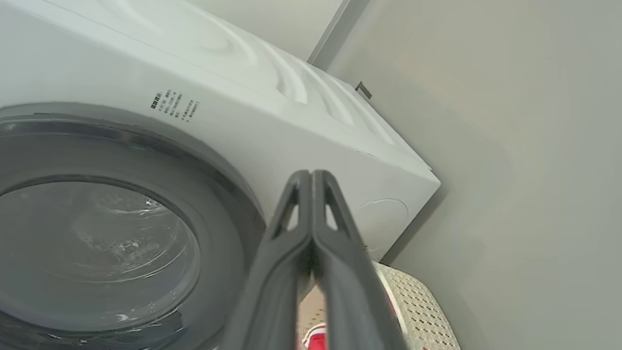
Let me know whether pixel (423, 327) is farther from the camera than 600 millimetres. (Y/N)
N
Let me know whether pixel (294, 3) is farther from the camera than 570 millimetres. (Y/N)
Y
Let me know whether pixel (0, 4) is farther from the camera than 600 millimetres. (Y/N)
N
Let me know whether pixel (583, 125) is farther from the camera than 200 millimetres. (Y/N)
Y
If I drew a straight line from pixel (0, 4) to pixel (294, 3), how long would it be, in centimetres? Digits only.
69.6
